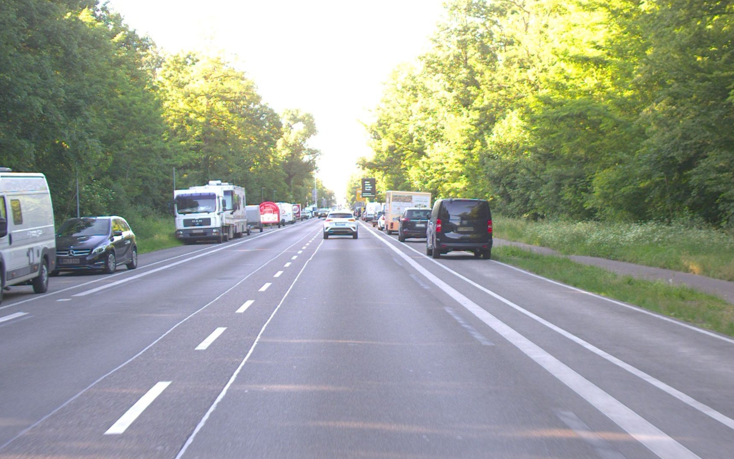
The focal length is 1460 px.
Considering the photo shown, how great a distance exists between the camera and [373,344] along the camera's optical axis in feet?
53.5

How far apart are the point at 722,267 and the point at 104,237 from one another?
1605 centimetres

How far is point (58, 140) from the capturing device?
192 ft

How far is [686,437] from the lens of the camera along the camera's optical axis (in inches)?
386

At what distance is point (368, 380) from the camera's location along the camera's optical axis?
1286cm

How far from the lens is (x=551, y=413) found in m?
10.9

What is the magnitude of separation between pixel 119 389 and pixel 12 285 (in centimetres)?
1432

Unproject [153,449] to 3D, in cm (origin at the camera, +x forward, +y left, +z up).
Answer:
(926, 136, -139)

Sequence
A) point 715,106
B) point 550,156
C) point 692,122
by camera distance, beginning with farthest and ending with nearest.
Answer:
point 550,156, point 692,122, point 715,106

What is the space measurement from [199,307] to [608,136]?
1463 inches

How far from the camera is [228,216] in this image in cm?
7326

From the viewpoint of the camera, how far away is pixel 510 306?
23387mm

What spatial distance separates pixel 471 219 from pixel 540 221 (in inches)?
1259

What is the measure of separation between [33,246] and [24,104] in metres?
20.2

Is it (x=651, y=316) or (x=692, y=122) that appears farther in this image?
(x=692, y=122)

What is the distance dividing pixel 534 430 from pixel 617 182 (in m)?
42.6

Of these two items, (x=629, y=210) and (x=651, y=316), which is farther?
(x=629, y=210)

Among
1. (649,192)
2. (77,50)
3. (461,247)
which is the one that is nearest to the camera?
(461,247)

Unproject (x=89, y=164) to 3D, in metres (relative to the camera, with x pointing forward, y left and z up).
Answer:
(66.57, 12.65, 2.94)

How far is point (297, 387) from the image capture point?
12.5 meters

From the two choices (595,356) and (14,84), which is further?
(14,84)

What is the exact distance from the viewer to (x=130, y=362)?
14.6 m

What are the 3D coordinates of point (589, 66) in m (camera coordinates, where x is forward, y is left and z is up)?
(56.75, -8.67, 6.32)
